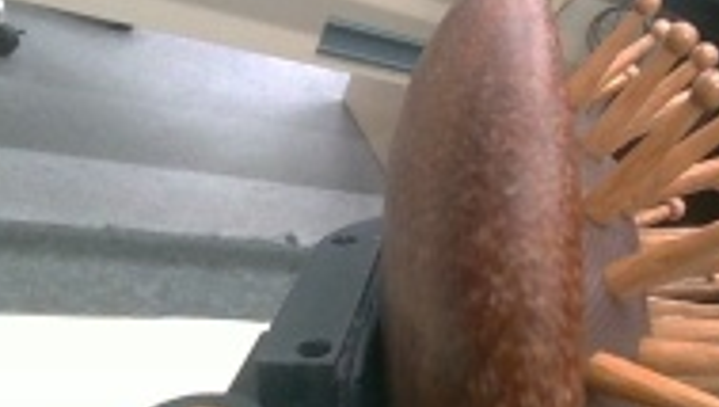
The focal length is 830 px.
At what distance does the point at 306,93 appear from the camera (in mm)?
2072

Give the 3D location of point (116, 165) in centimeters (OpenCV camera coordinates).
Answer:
(-42.5, -6.6, 156.5)

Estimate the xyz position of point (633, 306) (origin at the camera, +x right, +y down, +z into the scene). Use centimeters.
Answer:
(3.1, 1.2, 9.1)

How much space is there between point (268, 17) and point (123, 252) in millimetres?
439

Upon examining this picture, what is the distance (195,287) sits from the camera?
4.484 ft

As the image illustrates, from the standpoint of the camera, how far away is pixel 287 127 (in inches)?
74.79

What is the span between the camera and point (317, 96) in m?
2.080

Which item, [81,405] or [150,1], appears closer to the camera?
[81,405]

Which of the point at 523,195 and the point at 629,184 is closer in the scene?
the point at 523,195

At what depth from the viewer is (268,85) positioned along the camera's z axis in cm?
204.1

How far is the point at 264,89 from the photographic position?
2.011m

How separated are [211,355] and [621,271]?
303mm

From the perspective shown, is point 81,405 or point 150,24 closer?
point 81,405

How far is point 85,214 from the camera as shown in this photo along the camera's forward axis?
56.19 inches

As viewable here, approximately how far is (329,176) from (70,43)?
24.30 inches

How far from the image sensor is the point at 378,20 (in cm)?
140.9

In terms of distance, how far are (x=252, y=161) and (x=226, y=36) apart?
16.04 inches
